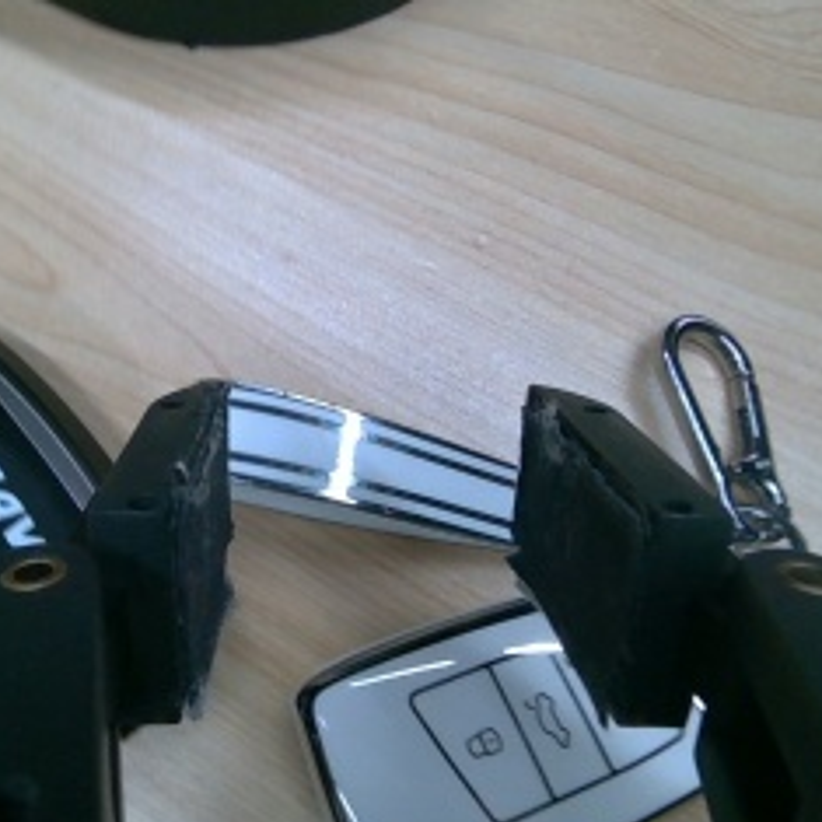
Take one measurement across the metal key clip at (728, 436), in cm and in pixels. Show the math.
Real size ≈ 1.3 cm
Edges: (701, 448), (763, 423)
Apparent size = √((763 − 701)² + (448 − 423)²) = 67 px
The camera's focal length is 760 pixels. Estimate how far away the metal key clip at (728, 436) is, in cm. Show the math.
Distance = focal length × real size / apparent size = 760 × 1.3 / 67 = 14.7 cm
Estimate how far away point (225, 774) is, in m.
0.13
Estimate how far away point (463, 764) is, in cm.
11.5
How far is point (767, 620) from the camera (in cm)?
6.3
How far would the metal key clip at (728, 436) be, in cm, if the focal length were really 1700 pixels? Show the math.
Distance = focal length × real size / apparent size = 1700 × 1.3 / 67 = 33.0 cm
